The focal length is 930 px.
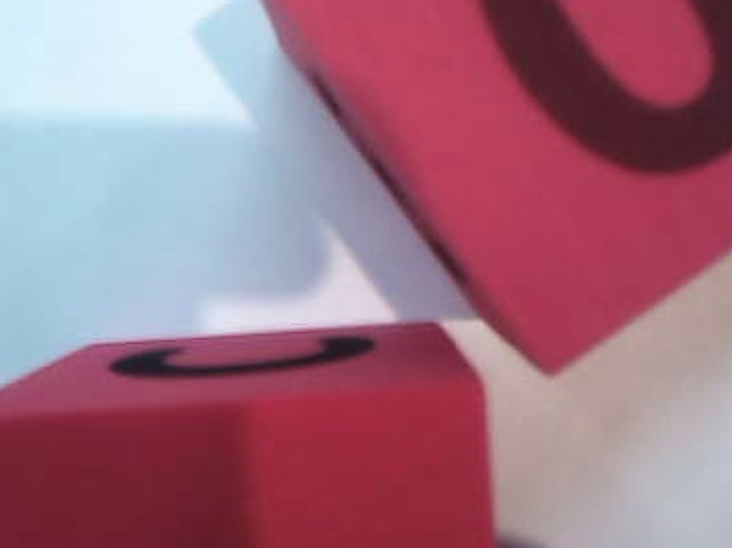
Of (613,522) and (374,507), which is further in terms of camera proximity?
(613,522)

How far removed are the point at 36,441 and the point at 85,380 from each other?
2.0 cm

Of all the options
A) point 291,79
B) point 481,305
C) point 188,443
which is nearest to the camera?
point 188,443

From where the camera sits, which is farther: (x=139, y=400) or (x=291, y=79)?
(x=291, y=79)

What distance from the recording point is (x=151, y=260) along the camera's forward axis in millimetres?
134

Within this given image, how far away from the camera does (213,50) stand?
13.3 cm

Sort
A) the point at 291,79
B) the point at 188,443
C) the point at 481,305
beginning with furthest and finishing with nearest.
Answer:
the point at 291,79 > the point at 481,305 > the point at 188,443

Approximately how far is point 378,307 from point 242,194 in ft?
0.084

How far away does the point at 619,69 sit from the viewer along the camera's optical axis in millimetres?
83

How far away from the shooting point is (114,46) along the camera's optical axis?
0.133m

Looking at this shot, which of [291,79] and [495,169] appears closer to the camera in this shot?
[495,169]

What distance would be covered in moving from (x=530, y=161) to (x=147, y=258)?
6.9 cm

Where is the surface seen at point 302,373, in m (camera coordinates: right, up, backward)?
(-0.006, -0.010, -0.090)

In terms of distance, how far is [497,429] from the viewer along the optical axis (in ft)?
0.447

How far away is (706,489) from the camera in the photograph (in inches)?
5.39

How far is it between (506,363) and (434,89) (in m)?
0.062

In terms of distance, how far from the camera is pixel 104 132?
133 millimetres

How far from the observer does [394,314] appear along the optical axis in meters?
0.135

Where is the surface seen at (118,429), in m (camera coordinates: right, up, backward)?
(-0.020, -0.013, -0.077)

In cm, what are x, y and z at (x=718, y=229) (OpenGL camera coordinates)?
(3.2, 0.4, -8.4)

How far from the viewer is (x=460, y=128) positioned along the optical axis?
0.084 meters

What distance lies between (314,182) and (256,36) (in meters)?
0.022

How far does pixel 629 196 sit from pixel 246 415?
0.128 feet
